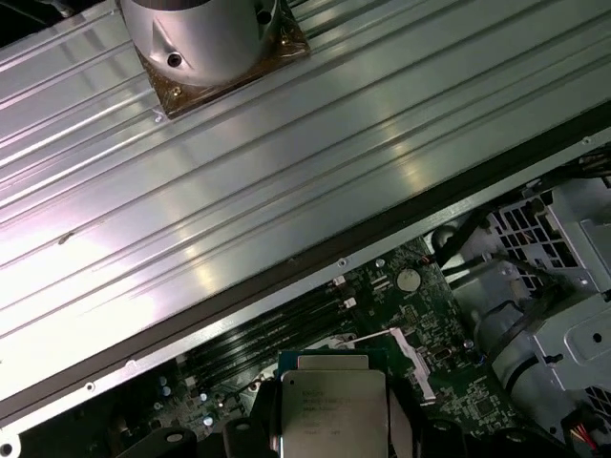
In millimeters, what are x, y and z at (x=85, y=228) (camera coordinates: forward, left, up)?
(380, 221, 6)

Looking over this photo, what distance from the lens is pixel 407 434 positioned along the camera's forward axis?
0.391 ft

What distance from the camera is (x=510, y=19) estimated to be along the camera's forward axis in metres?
0.38

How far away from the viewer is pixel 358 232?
18.7 cm

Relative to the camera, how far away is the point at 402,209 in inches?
7.37

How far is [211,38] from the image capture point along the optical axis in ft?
1.06

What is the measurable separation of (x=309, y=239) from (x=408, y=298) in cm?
10.7

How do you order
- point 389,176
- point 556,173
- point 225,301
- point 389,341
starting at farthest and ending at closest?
point 389,176 → point 389,341 → point 556,173 → point 225,301

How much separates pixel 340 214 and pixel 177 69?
20.8cm

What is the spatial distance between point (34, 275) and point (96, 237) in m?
0.07

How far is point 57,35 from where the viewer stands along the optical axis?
1.305ft

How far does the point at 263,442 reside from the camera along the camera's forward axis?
0.343ft

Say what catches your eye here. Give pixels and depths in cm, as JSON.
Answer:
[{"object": "chip", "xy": [333, 410], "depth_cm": 14.9}, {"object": "ribbed metal table", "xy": [239, 191], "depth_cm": 37.7}]

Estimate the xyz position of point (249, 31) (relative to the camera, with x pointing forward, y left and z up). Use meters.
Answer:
(0.340, 0.049, 0.184)

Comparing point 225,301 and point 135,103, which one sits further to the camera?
point 135,103

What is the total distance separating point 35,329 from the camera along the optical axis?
0.37m

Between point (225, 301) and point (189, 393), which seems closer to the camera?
point (225, 301)

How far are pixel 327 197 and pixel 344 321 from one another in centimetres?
12.1
